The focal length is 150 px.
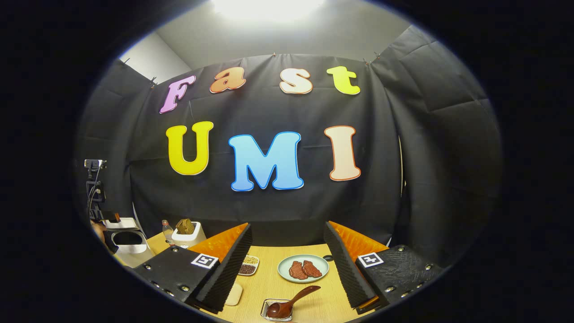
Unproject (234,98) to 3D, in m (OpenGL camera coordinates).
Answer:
(-0.294, 0.407, -0.675)

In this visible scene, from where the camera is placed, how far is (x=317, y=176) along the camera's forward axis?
670 mm

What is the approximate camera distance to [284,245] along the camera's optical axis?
2.094 feet

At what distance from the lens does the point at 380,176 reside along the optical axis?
65.4 cm

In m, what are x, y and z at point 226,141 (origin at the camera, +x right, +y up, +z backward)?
(-0.306, 0.128, -0.659)

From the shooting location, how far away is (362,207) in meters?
0.67

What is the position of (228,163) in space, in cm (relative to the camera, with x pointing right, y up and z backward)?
(-28.8, 0.7, -65.5)

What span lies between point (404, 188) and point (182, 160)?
1212mm

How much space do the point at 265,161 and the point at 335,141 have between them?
36.1 cm

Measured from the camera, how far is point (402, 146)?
582 millimetres

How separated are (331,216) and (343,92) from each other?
2.592ft

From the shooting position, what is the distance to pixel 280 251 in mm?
567

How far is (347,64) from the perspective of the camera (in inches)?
29.20

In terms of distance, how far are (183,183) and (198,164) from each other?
0.17 metres

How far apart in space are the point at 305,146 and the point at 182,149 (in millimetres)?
664

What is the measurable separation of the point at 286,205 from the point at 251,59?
107.3 centimetres

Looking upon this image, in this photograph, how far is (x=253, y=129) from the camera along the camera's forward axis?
26.44 inches

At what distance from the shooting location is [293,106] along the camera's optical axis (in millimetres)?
693
